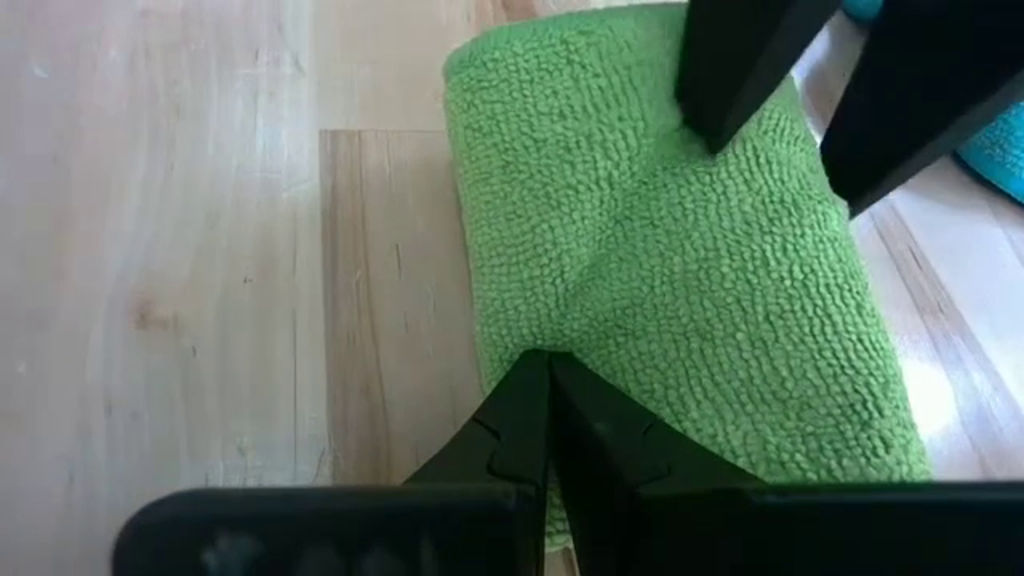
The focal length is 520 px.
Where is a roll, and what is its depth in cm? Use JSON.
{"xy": [720, 304], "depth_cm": 9.4}
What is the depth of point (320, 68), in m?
0.129
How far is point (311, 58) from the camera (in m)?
0.129
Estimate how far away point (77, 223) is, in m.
0.102
